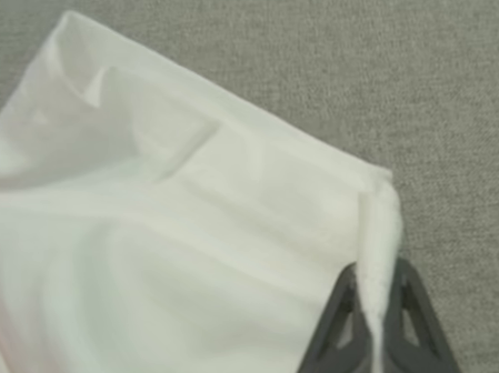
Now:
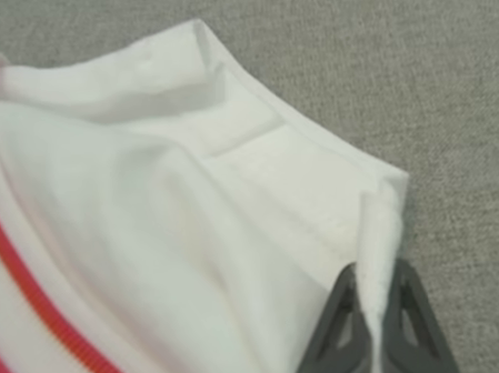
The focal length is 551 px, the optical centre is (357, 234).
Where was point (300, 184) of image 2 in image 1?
[270, 340]
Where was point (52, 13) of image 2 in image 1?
hidden
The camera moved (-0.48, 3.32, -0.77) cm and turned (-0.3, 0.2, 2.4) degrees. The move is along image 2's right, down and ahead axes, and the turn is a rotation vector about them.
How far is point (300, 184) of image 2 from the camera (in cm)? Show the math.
In image 1: (270, 340)
Lens distortion: small
Corrected for the turn = (270, 340) rotated by (0.3, -0.2, -2.4) degrees = (273, 341)
Shift in y = 341 - 184 = 157 px
Pixels from centre = 341 - 234 = 107 px
Depth = (focal length * move down - pixels from centre * move ahead) / shift = (551 * 3.32 - 107 * (-0.77)) / 157 = (1829.32 - (-82.39)) / 157 = 1911.71 / 157 = 12.2 cm
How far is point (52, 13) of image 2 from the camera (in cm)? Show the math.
In image 1: hidden, so can't triangulate
Depth: about 17.5 cm
